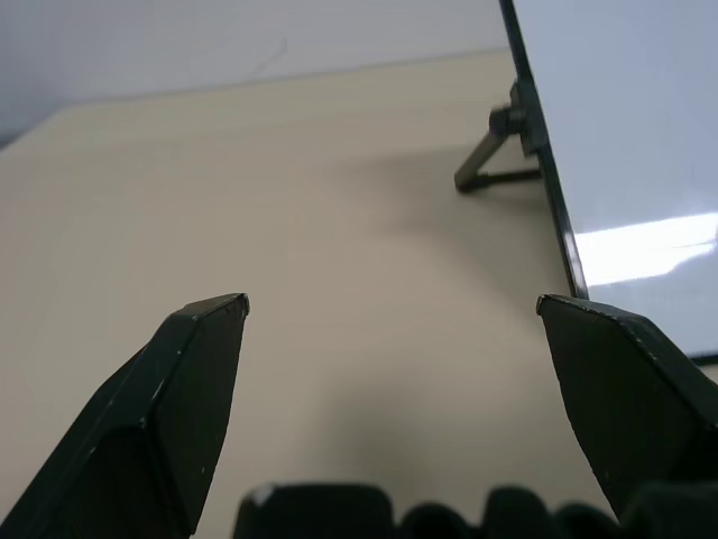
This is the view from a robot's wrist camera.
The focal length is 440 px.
[INFO] depth reading for point (656, 298): 17.5cm
[INFO] point (192, 473) distance from point (567, 300): 8.1cm
[INFO] distance camera to point (567, 300): 9.6cm
[INFO] point (470, 179) camera distance: 28.3cm
[INFO] measured distance point (656, 298) to point (586, 125): 8.1cm
[INFO] range to point (522, 83): 20.3cm
[INFO] further back: point (192, 473) or point (249, 69): Point (249, 69)
